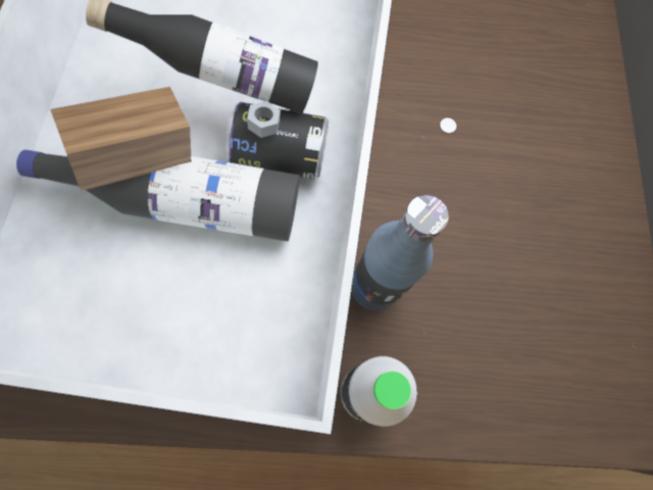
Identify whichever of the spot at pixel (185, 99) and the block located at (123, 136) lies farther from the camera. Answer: The spot at pixel (185, 99) is farther.
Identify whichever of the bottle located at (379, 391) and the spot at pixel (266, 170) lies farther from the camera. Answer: The spot at pixel (266, 170) is farther.
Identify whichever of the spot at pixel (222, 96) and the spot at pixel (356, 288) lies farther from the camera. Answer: The spot at pixel (222, 96) is farther.
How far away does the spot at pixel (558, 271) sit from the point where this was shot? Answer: 59.2 centimeters or so.
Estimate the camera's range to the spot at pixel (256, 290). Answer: Roughly 55.6 centimeters from the viewpoint.
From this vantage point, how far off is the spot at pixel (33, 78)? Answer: Its depth is about 56.7 centimeters.
